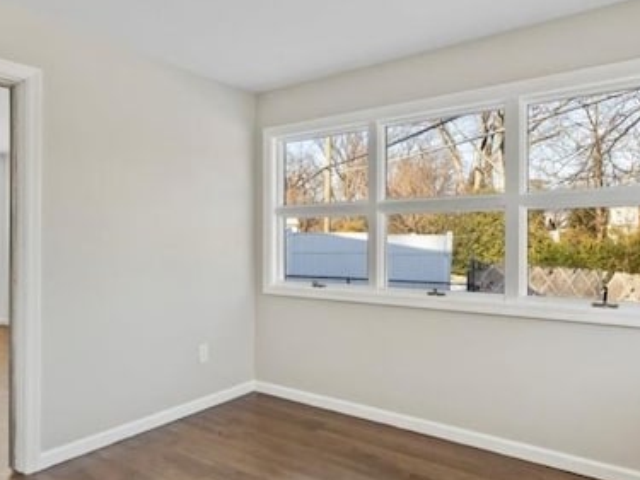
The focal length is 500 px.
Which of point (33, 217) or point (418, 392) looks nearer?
point (33, 217)

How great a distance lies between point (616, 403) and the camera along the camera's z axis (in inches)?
98.0

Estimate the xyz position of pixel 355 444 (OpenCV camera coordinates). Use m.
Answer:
(0.22, 1.26, 2.99)

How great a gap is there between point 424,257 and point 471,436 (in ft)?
3.83

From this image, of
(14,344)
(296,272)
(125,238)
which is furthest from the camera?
(296,272)

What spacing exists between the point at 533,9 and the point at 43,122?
2679mm

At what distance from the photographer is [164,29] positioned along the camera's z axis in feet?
9.60

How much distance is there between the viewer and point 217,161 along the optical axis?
3801mm

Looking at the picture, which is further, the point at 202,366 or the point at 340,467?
the point at 202,366

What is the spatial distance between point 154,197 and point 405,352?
1963 mm

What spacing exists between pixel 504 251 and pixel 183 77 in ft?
8.06

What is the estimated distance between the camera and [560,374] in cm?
267

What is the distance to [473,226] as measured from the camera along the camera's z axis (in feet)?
10.2

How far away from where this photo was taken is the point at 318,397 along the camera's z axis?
3.68 meters

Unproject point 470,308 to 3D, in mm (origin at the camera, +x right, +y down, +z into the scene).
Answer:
(913, 418, 2985)

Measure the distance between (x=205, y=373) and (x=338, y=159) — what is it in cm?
188

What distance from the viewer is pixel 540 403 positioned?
273cm

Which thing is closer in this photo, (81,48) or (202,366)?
(81,48)

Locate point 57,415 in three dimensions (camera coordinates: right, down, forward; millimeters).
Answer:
(-1482, 997, 2789)

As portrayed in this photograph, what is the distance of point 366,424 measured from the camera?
333 centimetres

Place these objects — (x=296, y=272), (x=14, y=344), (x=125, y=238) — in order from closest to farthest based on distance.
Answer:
(x=14, y=344)
(x=125, y=238)
(x=296, y=272)

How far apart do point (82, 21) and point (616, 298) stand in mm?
3272

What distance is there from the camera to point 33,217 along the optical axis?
106 inches
